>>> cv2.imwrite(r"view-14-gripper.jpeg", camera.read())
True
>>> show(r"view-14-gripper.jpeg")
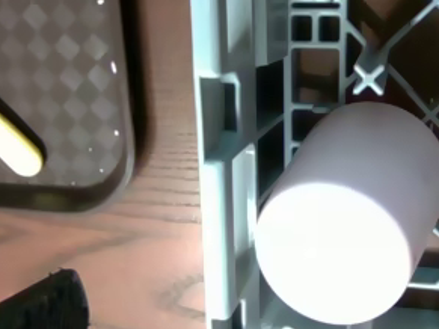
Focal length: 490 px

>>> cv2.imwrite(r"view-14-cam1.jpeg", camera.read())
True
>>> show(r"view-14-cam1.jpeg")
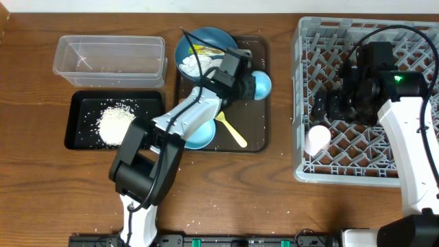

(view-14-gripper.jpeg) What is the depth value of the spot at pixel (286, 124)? 24.8 cm
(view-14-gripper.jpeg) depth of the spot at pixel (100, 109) 30.0 cm
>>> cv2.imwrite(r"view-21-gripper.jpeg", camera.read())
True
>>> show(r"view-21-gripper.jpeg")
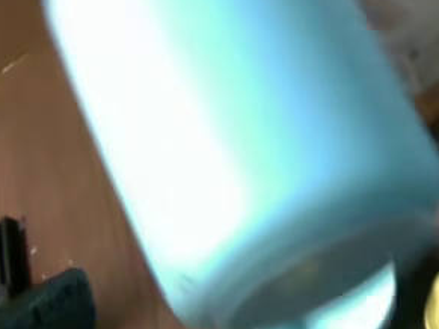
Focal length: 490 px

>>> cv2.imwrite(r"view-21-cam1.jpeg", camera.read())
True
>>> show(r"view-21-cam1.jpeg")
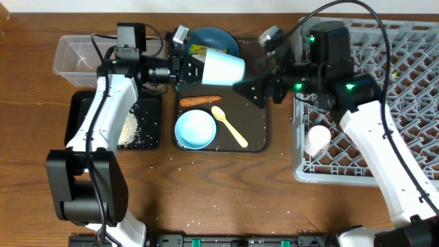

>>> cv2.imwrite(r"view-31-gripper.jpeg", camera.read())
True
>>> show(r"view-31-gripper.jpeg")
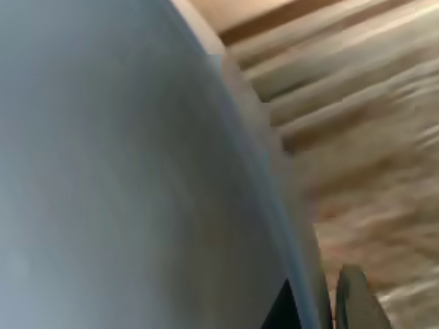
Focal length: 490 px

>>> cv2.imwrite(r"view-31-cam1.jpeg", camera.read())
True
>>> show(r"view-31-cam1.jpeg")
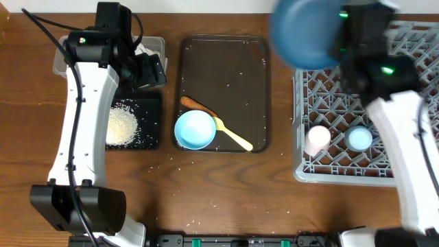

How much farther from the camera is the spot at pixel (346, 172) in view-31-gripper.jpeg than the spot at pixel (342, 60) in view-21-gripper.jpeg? 32.7 cm
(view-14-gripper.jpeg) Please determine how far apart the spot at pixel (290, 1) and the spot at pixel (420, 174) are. 10.5 cm
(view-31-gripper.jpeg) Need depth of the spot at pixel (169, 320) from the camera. 12.8 cm
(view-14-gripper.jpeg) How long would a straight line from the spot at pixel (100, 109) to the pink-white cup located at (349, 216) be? 18.4 cm
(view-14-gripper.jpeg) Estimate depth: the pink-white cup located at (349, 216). 16.1 cm
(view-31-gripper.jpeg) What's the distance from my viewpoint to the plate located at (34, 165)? 13.5 cm
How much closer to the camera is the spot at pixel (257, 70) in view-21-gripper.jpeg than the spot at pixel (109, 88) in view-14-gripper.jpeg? 20.0 cm
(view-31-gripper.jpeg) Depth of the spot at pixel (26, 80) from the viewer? 13.0 cm
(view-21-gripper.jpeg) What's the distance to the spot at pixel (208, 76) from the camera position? 9.5 cm
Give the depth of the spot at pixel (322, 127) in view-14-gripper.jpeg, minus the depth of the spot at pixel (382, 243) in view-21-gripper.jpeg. 11.7 cm
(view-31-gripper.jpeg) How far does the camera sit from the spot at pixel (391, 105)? 43.1 cm
